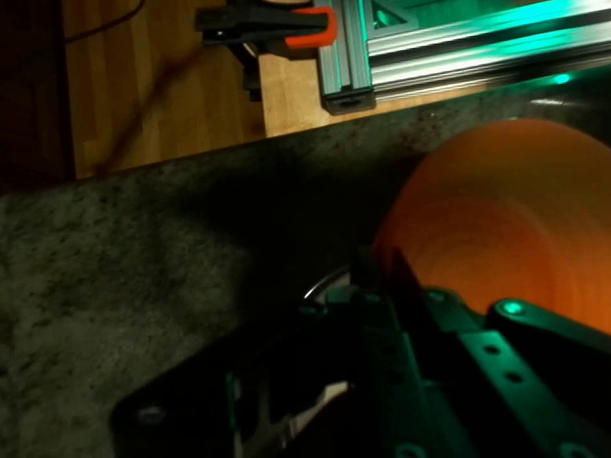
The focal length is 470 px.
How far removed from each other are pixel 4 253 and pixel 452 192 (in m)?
0.32

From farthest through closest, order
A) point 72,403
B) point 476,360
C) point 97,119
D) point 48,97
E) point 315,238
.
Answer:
point 97,119 → point 48,97 → point 72,403 → point 315,238 → point 476,360

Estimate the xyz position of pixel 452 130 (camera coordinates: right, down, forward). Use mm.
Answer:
(87, -59, 280)

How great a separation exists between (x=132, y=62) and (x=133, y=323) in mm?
1384

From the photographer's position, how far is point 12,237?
13.37 inches

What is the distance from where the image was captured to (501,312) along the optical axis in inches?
4.75

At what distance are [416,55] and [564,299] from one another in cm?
23.2

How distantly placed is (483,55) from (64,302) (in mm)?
351

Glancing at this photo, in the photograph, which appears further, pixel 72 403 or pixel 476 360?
pixel 72 403

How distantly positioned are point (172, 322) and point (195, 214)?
0.07 meters

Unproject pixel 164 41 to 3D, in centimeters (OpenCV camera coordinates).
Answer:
(-44.6, -59.2, 146.2)

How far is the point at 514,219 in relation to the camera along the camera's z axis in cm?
19.1

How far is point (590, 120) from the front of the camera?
0.863ft

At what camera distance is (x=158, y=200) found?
318mm

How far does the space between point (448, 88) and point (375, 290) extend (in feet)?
0.90

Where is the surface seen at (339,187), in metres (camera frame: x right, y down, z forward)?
(0.021, -0.026, 0.292)

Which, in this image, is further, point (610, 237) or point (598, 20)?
point (598, 20)

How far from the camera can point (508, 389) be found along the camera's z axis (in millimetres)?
87

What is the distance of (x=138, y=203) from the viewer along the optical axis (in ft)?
1.05

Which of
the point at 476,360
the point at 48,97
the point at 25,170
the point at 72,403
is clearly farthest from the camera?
the point at 48,97

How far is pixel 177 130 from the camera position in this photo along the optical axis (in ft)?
4.68

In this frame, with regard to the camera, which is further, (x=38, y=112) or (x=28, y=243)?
(x=38, y=112)

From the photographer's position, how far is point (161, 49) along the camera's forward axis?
4.797ft
